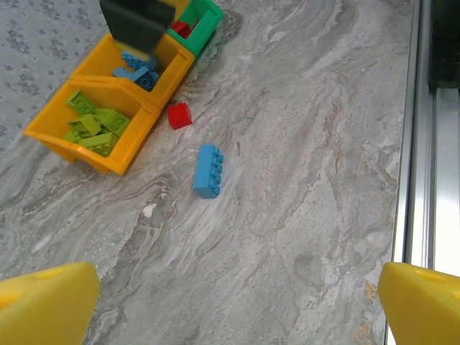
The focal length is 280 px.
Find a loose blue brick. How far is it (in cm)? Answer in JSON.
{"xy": [208, 170], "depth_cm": 34.7}
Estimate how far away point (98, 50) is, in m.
0.50
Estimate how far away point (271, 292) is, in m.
0.28
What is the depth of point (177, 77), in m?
0.46
